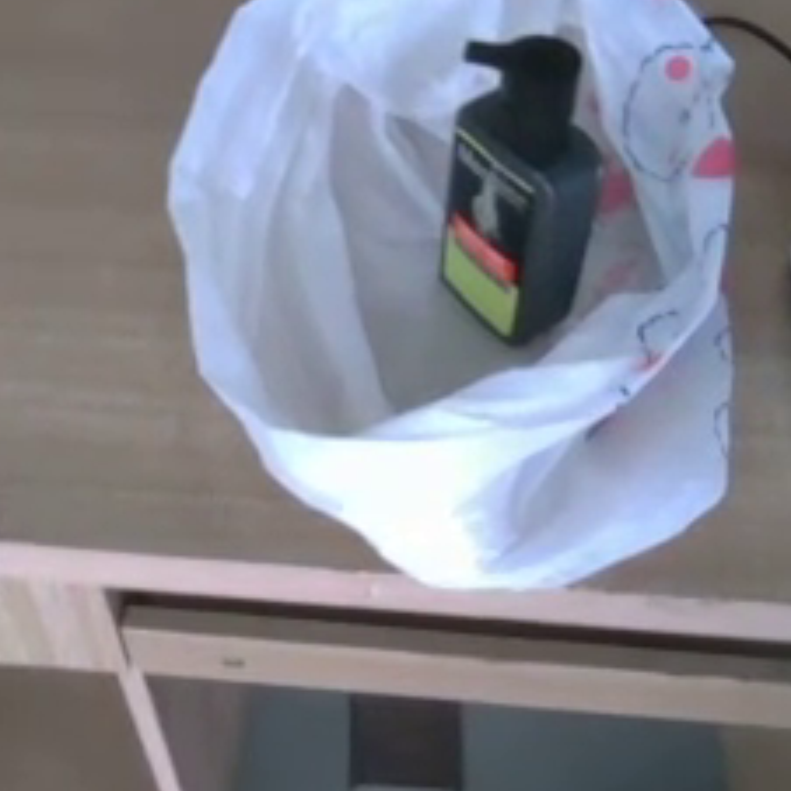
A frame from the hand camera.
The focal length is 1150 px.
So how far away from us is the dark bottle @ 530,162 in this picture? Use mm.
I'd estimate 459 mm.
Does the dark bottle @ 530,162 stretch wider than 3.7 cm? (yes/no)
Yes
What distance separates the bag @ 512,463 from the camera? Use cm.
Maybe 41.8 cm.
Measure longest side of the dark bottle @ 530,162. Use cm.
My estimate is 13.2 cm.
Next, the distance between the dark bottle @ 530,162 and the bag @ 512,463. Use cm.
Approximately 13.2 cm.
